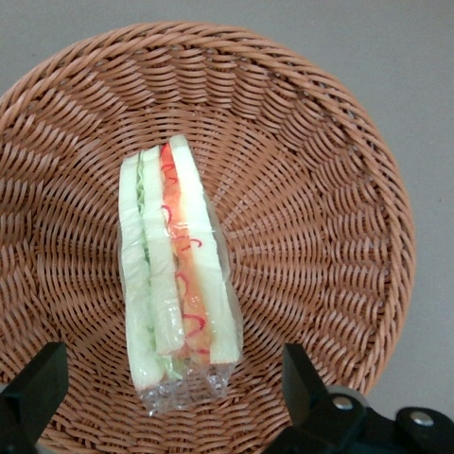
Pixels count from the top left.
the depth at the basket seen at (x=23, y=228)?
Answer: about 258 mm
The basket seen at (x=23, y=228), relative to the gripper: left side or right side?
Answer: left
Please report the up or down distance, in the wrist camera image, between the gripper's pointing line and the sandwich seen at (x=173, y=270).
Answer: 31 mm up
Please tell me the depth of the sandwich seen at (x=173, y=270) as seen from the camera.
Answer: about 177 mm
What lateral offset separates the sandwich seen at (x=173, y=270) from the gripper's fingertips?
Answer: 3 mm to the left
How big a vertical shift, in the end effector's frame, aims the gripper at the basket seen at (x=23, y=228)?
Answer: 39 mm up
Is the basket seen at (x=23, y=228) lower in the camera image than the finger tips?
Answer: no
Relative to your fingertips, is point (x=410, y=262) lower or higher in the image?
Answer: higher
